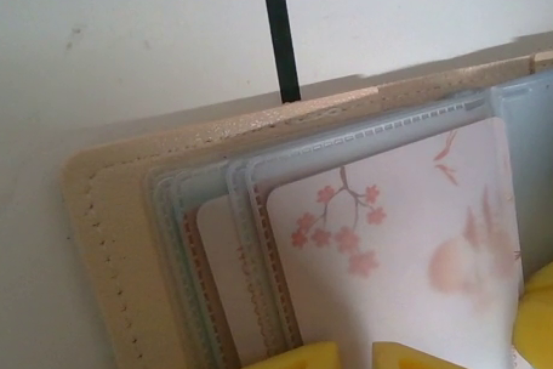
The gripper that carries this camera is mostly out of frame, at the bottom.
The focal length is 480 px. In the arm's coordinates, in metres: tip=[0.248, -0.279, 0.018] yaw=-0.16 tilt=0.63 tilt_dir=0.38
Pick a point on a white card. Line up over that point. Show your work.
White card: at (398, 247)
Where the gripper would land: (351, 362)
Gap right in the image ≈ 0.011 m
Gap up in the image ≈ 0.022 m
Image right, in the arm's axes = (cos(yaw), sin(yaw)) = (cos(-0.16), sin(-0.16)) = (0.987, -0.159)
Image up, in the arm's axes = (-sin(yaw), cos(yaw)) = (0.159, 0.987)
Move = gap right · image right + gap up · image up = 0.011 · (0.987, -0.159) + 0.022 · (0.159, 0.987) = (0.014, 0.020) m
Goal = tip + move = (0.248, -0.279) + (0.014, 0.020) = (0.262, -0.259) m
Length of the move = √(0.014² + 0.020²) = 0.024 m
Lined up already (within 0.02 m)? 0.024 ≥ 0.02, so no
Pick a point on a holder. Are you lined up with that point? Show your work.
Holder: at (106, 259)
Where the gripper would land: (351, 362)
Gap right in the image ≈ -0.041 m
Gap up in the image ≈ 0.026 m
Image right, in the arm's axes = (cos(yaw), sin(yaw)) = (cos(-0.16), sin(-0.16)) = (0.987, -0.159)
Image up, in the arm's axes = (-sin(yaw), cos(yaw)) = (0.159, 0.987)
Move = gap right · image right + gap up · image up = -0.041 · (0.987, -0.159) + 0.026 · (0.159, 0.987) = (-0.036, 0.032) m
Goal = tip + move = (0.248, -0.279) + (-0.036, 0.032) = (0.212, -0.247) m
Length of the move = √((-0.036)² + 0.032²) = 0.048 m
Lined up (within 0.02 m)? 0.048 ≥ 0.02, so no
